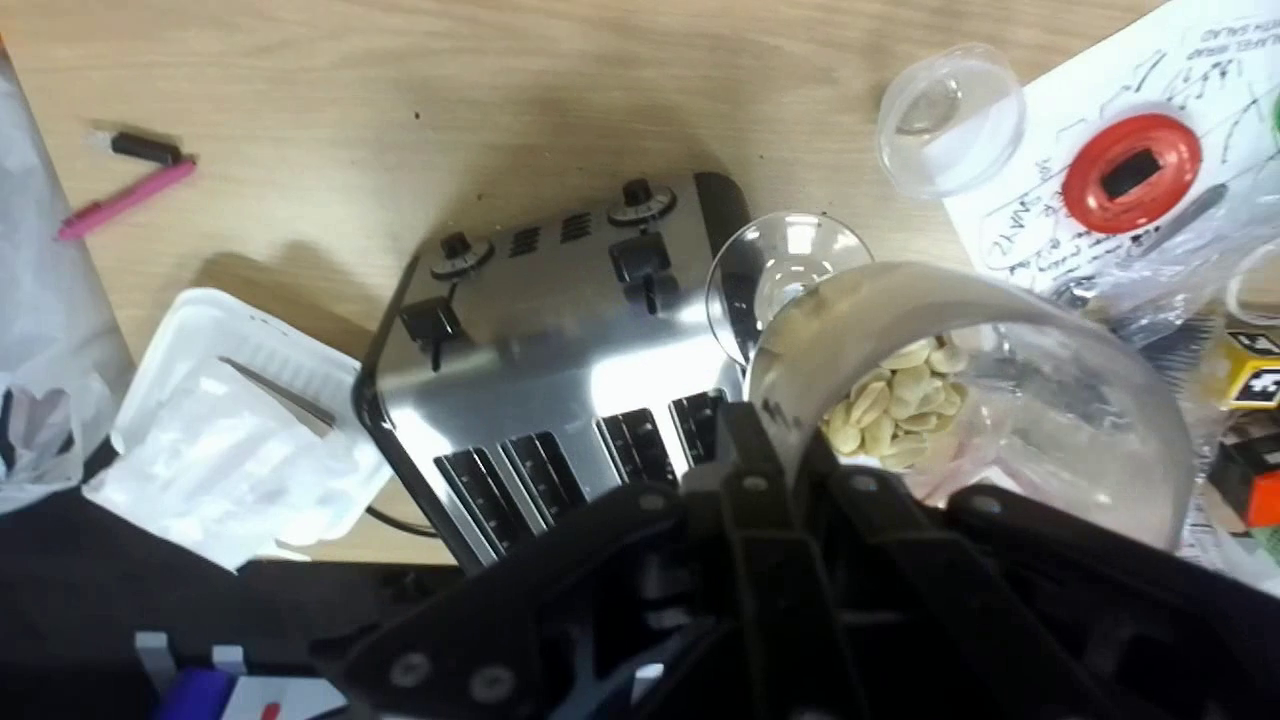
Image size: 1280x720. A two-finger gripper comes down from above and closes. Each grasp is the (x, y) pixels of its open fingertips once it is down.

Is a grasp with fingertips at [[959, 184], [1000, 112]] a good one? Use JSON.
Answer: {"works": false, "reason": "finger_hits_object"}

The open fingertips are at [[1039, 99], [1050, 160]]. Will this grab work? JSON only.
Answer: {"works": false, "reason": "misses"}

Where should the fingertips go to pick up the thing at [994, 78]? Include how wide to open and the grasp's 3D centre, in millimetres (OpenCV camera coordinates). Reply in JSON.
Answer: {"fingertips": [[867, 195], [924, 130]], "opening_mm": 58, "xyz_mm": [187, -147, 538]}

